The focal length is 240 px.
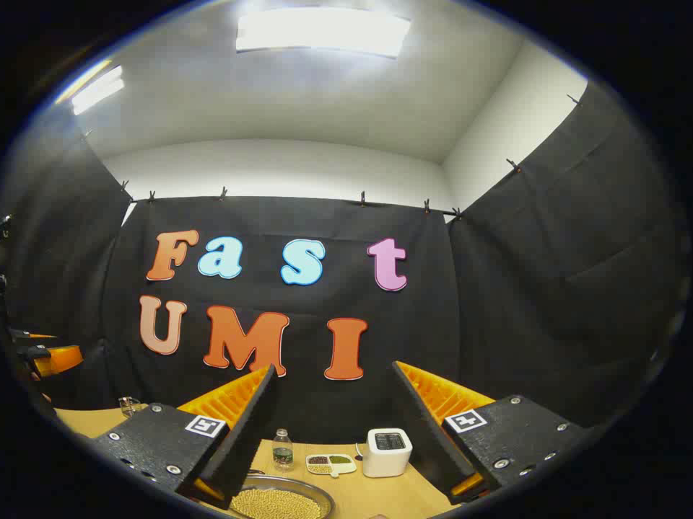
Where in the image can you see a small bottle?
(282, 449)

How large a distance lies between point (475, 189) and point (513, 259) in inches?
58.35

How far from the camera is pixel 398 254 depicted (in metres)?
1.073

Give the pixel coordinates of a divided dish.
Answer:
(330, 463)

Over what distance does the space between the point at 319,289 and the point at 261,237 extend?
1.242 ft

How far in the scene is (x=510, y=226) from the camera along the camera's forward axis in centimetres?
74.3

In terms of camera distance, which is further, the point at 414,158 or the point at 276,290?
the point at 414,158

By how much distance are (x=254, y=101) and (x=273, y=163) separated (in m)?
0.790

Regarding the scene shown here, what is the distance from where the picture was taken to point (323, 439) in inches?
26.80

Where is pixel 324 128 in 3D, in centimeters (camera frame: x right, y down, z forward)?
(-20.4, -156.5, 206.7)

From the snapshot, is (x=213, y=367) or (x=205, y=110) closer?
(x=213, y=367)

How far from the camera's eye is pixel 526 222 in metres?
0.658

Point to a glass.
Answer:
(128, 405)

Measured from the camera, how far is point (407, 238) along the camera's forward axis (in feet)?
3.737

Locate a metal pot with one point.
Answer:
(278, 502)

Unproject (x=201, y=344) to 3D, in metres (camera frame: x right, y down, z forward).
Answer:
(-0.580, 0.393, 0.743)

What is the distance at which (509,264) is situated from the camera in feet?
2.457

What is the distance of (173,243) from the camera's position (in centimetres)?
87.9

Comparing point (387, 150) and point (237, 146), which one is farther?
point (387, 150)

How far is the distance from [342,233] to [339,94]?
1.677 meters

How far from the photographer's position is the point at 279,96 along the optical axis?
158.2cm
